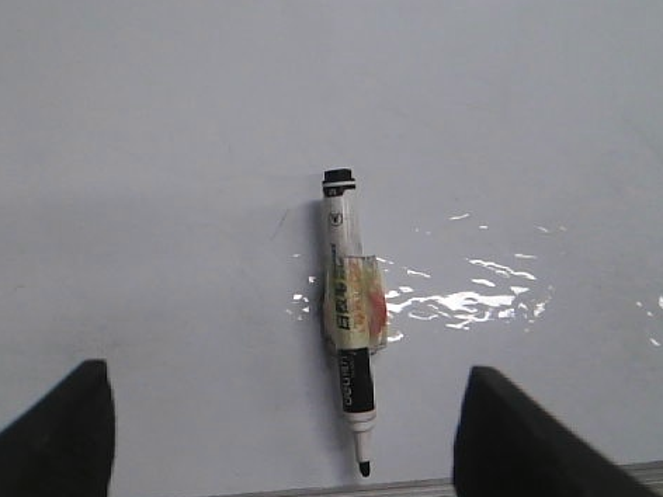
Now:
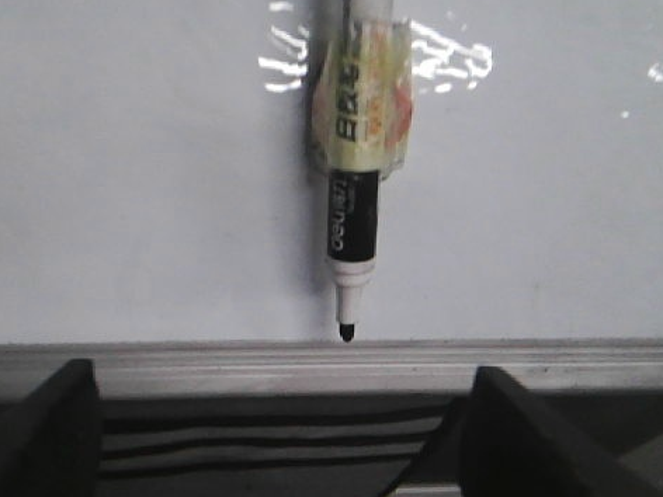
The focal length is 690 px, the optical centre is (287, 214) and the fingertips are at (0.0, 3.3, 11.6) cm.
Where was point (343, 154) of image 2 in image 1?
[343, 338]
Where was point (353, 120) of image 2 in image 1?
[346, 316]
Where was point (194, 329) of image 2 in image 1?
[260, 482]
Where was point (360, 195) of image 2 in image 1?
[357, 364]
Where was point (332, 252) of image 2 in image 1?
[345, 407]
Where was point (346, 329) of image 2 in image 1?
[364, 466]
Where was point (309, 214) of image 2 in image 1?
[330, 387]
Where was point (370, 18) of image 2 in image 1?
[347, 255]
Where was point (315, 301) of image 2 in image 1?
[343, 454]
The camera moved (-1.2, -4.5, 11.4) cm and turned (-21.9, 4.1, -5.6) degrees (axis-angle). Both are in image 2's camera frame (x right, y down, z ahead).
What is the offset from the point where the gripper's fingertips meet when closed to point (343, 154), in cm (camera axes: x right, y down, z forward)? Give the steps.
Same point in image 1: (343, 338)
Lens distortion: small
Corrected for the turn = (343, 338) rotated by (21.9, -4.1, 5.6) degrees = (294, 74)
Disparity in y = 74 − 154 = -80 px
Pixels from centre = 74 − 214 = -140 px
Depth = (focal length × move down − pixels from centre × move ahead) ÷ disparity = (690 × (-4.5) − (-140) × 11.4) ÷ (-80) = (-3105 − (-1596)) ÷ (-80) = -1509 ÷ (-80) = 18.9 cm
Right of the camera = (x − centre x) × depth ÷ focal length = (343 − 287) × 18.9 ÷ 690 = 1.5 cm
Down from the camera = (y − centre y) × depth ÷ focal length = (154 − 214) × 18.9 ÷ 690 = -1.6 cm
From the fingertips = (right, down, depth) − fingertips = (1.5, -1.6, 18.9) − (0.0, 3.3, 11.6) = (1.5, -4.9, 7.3) cm
If I closed now, would that point be between the fingertips? no
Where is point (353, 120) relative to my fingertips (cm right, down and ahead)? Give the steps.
Same point in image 1: (346, 316)
Lens distortion: small
Corrected for the turn = (346, 316) rotated by (21.9, -4.1, 5.6) degrees = (299, 52)
Disparity in y = 52 − 120 = -68 px
Pixels from centre = 52 − 214 = -162 px
Depth = (focal length × move down − pixels from centre × move ahead) ÷ disparity = (690 × (-4.5) − (-162) × 11.4) ÷ (-68) = (-3105 − (-1846.8)) ÷ (-68) = -1258.2 ÷ (-68) = 18.5 cm
Right of the camera = (x − centre x) × depth ÷ focal length = (353 − 287) × 18.5 ÷ 690 = 1.8 cm
Down from the camera = (y − centre y) × depth ÷ focal length = (120 − 214) × 18.5 ÷ 690 = -2.5 cm
From the fingertips = (right, down, depth) − fingertips = (1.8, -2.5, 18.5) − (0.0, 3.3, 11.6) = (1.8, -5.8, 6.9) cm
If I closed now, would that point be between the fingertips? no
